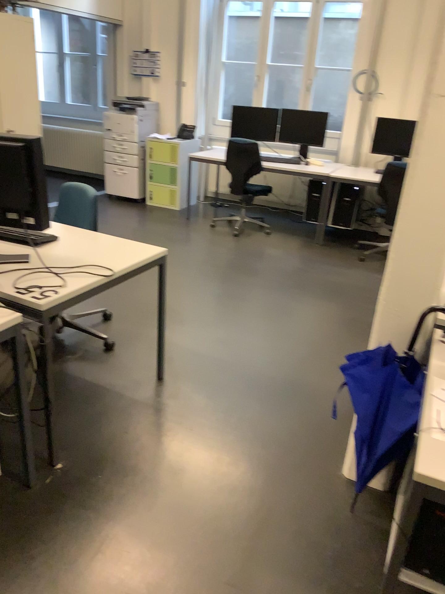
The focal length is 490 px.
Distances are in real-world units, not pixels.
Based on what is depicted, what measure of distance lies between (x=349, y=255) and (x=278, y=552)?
3536mm

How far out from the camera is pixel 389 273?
5.65ft

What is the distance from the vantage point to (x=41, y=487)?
1900 millimetres

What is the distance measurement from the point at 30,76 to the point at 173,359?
121 inches

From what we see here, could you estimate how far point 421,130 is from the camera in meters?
1.52

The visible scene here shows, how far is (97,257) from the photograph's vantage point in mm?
2201

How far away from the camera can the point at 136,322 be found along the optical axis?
3.23 m

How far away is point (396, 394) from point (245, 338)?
5.07 feet

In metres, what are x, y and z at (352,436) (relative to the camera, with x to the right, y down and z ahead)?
(0.49, 0.54, 1.84)

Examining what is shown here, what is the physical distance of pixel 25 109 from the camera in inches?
175

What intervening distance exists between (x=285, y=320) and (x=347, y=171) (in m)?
2.15

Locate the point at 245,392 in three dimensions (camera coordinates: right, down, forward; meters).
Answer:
(0.13, 0.53, 2.59)

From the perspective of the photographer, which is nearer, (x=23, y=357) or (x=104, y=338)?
(x=23, y=357)

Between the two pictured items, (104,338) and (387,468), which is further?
(104,338)

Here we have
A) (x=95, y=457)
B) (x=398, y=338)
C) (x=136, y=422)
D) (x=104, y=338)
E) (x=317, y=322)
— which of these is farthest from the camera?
(x=317, y=322)

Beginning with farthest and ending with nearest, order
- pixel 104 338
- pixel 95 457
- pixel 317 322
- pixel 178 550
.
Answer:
pixel 317 322
pixel 104 338
pixel 95 457
pixel 178 550

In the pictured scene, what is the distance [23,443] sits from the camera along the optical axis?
6.01 ft

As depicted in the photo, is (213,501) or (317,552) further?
(213,501)

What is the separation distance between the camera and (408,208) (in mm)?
1603

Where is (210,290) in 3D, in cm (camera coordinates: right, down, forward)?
(-8, 0, 383)

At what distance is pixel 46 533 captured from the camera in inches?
67.2

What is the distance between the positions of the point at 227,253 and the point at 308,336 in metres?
1.71

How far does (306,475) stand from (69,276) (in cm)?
127
